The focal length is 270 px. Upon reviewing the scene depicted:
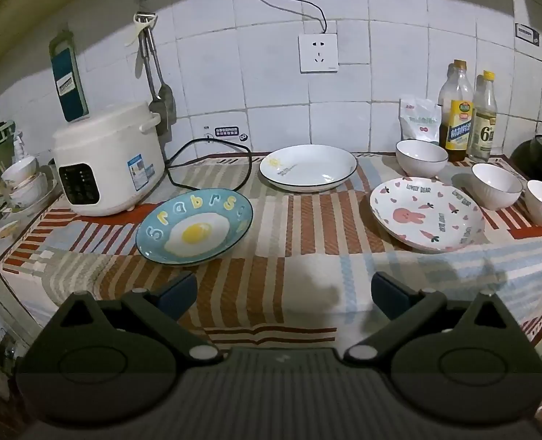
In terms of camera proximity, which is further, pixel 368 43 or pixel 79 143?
pixel 368 43

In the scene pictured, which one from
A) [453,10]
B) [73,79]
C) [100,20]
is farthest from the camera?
[73,79]

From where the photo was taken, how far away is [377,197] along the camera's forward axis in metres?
0.437

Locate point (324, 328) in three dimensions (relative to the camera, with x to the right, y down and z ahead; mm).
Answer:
(67, 139, 322)

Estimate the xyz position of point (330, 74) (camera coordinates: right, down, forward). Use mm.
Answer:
(138, -342, 560)

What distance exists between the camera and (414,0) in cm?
40.9

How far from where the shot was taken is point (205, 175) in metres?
0.626

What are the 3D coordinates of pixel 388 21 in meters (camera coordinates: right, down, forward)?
(0.267, -0.457, 0.458)

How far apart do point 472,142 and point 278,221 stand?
57.4cm

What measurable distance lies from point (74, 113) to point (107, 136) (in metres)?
0.379

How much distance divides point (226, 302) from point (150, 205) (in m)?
0.327

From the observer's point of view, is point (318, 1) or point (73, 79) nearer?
point (318, 1)

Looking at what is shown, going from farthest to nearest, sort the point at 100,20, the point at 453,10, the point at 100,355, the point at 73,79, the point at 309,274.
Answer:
the point at 73,79 > the point at 100,20 > the point at 453,10 > the point at 309,274 > the point at 100,355

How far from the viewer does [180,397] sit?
0.149 ft

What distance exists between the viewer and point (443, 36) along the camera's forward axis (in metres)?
0.449

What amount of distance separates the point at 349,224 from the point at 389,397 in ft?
1.308

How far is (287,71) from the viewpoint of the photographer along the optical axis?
1.858ft

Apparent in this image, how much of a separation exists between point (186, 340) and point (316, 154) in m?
0.611

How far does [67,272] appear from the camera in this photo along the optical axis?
395mm

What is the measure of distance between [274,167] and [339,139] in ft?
0.660

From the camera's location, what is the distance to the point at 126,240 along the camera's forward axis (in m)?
0.461

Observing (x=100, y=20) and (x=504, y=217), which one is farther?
(x=100, y=20)

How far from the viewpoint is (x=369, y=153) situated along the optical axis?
25.16 inches
